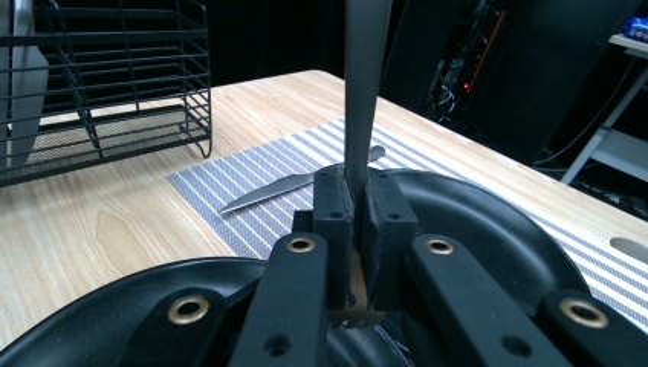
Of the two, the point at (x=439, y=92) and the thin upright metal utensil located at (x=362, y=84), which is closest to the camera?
The thin upright metal utensil located at (x=362, y=84).
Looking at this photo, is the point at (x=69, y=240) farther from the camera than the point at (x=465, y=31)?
Nope.
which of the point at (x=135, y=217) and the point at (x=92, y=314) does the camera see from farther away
The point at (x=135, y=217).
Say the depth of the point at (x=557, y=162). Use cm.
169.7 cm.
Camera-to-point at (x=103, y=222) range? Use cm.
26.8 cm.
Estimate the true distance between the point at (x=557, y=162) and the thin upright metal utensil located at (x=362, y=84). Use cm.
201.5 cm.
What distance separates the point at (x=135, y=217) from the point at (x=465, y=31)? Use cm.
184.1 cm.
